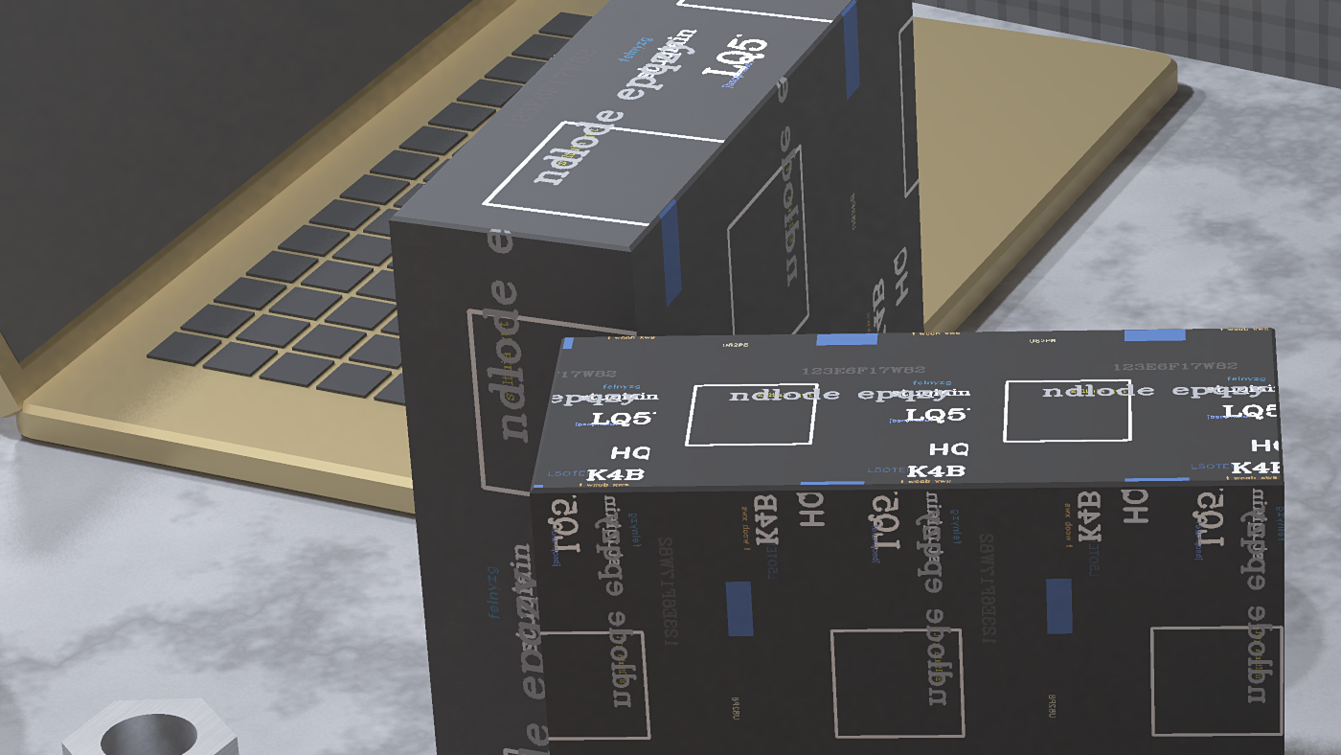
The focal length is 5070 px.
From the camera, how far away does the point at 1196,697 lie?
1006 mm

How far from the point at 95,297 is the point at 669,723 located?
51.2 centimetres

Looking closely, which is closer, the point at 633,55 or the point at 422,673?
the point at 633,55

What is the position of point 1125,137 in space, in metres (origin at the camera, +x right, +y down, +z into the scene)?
(0.142, -0.075, 1.590)

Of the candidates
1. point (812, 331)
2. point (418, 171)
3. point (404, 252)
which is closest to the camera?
point (404, 252)

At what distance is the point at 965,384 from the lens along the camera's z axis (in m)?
1.025

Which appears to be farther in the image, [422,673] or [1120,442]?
[422,673]

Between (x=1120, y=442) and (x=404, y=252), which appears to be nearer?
(x=1120, y=442)

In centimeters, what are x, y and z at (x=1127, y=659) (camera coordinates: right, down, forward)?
(9.0, 5.6, 100.3)

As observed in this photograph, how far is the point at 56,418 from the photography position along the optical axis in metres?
1.451

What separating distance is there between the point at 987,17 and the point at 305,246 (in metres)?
0.279

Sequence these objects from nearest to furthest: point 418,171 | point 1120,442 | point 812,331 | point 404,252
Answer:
point 1120,442 < point 404,252 < point 812,331 < point 418,171

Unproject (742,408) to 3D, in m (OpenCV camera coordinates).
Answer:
(0.015, 0.006, 1.021)

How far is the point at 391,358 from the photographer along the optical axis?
1.466 meters

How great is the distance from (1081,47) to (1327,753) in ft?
1.366

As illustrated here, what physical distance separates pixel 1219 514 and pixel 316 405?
0.504 m

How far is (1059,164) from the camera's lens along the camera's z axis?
156.0 cm

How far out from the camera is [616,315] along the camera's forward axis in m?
1.080

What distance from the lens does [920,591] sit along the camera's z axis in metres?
1.000

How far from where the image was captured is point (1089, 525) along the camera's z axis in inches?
38.97

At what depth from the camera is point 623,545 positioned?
100.0cm

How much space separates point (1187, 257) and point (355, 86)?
0.909 ft

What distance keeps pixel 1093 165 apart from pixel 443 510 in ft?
1.614
